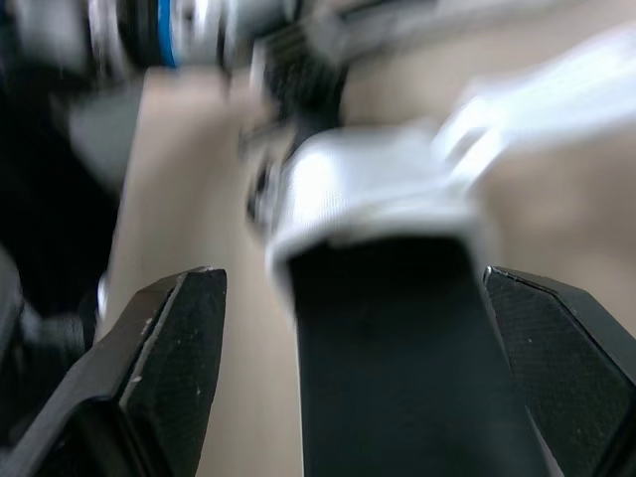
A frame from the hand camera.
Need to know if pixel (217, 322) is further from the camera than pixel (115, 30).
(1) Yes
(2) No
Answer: (2)
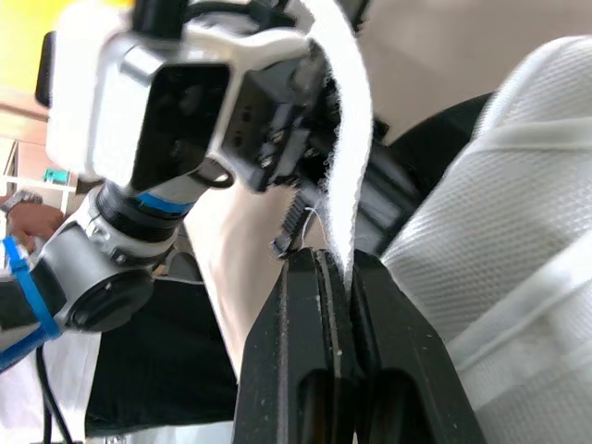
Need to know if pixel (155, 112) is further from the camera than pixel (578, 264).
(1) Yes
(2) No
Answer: (1)
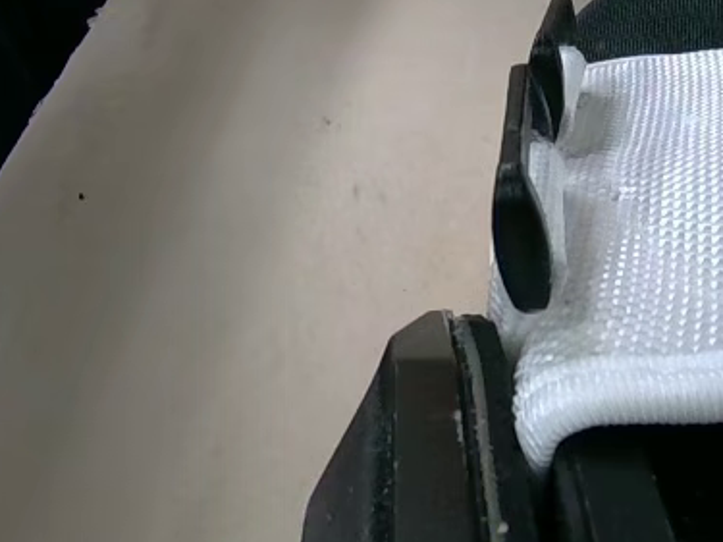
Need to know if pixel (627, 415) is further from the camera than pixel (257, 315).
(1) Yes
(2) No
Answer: (2)
